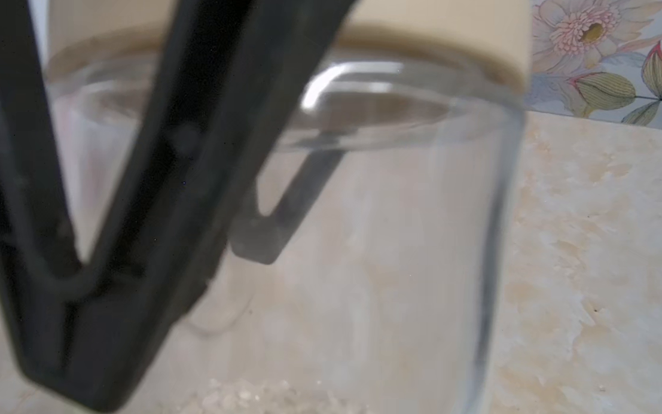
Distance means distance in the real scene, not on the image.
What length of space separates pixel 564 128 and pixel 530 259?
22.0 cm

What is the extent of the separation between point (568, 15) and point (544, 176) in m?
0.22

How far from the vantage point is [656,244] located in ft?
1.41

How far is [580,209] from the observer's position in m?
0.46

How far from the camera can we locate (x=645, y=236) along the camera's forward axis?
435 mm

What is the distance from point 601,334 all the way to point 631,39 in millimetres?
390

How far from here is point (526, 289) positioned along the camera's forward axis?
0.39 meters

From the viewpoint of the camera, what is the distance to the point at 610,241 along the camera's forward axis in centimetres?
43.2

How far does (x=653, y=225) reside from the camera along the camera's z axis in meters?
0.45

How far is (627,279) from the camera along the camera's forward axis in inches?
15.71

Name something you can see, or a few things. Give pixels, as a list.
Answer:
- clear glass jar (386, 273)

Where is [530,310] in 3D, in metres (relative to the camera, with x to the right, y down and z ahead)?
(0.160, 0.083, 0.374)

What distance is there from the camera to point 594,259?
416mm

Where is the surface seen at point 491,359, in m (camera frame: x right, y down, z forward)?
(0.118, 0.111, 0.332)
